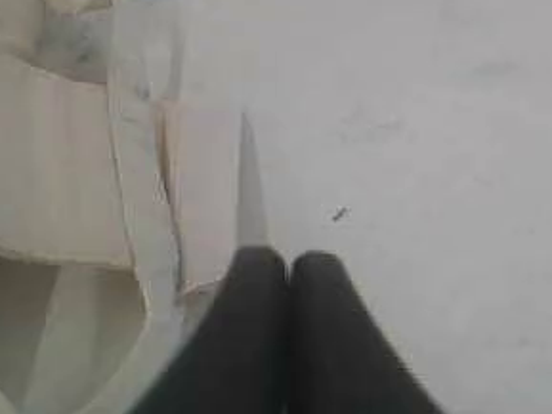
point column 270, row 84 depth (cm): 43
larger camera distance point column 178, row 395 or point column 128, row 285: point column 128, row 285
range point column 128, row 285 to the handle wrap located at column 44, row 159 (cm): 6
true distance point column 178, row 395 to point column 524, row 241 (cm): 28
more distant: point column 180, row 145 or point column 111, row 262: point column 180, row 145
